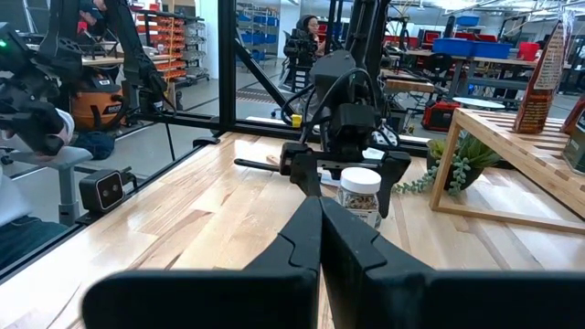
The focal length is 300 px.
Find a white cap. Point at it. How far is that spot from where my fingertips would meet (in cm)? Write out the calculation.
Where the fingertips would meet: pixel (320, 216), depth: about 10.9 cm
White cap: pixel (360, 178), depth: about 32.7 cm
Ahead = object depth - fingertip depth = 32.7 - 10.9 = 21.8 cm
Right of the fingertips: about 6.5 cm
Down from the fingertips: about -0.4 cm
Total distance = sqrt(ahead^2 + right^2 + down^2) = sqrt(21.8^2 + 6.5^2 + (-0.4)^2) = 22.8 cm
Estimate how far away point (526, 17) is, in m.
3.827
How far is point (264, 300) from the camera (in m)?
0.035
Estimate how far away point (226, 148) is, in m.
0.681
